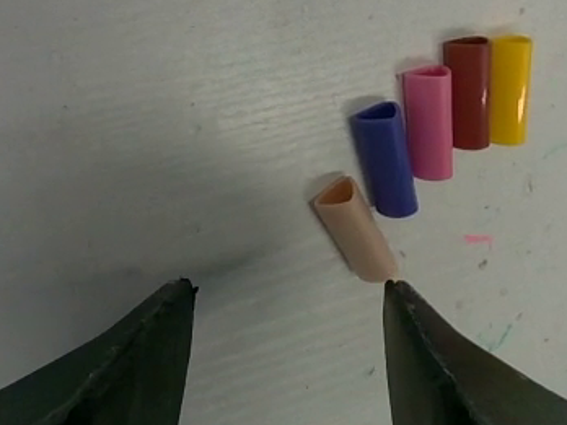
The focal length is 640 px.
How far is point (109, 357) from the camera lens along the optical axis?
0.333 ft

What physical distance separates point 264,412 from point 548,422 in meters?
0.129

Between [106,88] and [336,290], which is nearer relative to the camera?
[106,88]

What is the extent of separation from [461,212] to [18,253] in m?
0.124

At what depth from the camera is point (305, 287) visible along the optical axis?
0.594 ft

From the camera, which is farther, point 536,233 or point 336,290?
point 536,233

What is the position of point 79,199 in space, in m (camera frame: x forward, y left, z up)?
(0.148, 0.046, 0.003)

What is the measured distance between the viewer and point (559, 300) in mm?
228

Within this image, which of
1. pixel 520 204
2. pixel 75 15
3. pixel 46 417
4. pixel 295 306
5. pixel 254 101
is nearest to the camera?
pixel 46 417

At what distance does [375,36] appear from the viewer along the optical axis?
16.2cm

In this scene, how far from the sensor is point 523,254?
0.695ft

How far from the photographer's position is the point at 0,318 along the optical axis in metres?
0.151

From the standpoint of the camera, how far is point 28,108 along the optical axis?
0.451 feet

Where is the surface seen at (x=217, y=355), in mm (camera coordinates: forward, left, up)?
(178, 18, -39)

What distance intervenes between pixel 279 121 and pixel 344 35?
2.7 cm

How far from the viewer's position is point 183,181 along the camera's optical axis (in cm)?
15.6

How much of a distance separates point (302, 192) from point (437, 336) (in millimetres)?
70

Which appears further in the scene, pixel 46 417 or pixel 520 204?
pixel 520 204

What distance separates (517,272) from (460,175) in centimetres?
4.9

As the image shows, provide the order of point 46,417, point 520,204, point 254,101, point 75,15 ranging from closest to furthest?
point 46,417
point 75,15
point 254,101
point 520,204

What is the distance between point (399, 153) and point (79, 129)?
7.9 centimetres

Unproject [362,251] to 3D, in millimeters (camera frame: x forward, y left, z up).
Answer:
(173, -22, -11)

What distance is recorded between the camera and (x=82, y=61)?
0.138 m
